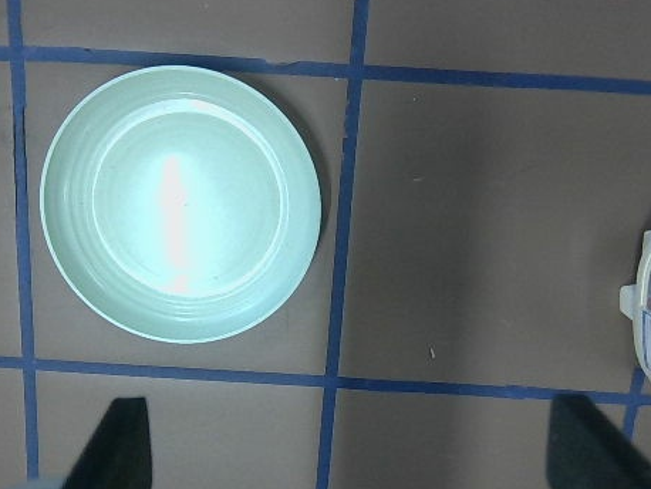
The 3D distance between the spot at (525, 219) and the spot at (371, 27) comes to 0.179 m.
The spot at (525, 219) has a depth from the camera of 0.494 m.
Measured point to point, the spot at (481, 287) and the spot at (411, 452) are 0.143 m apart.
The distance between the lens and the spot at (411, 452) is 0.522 m.
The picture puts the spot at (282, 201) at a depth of 0.481 m.
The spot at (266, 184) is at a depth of 0.480 m.
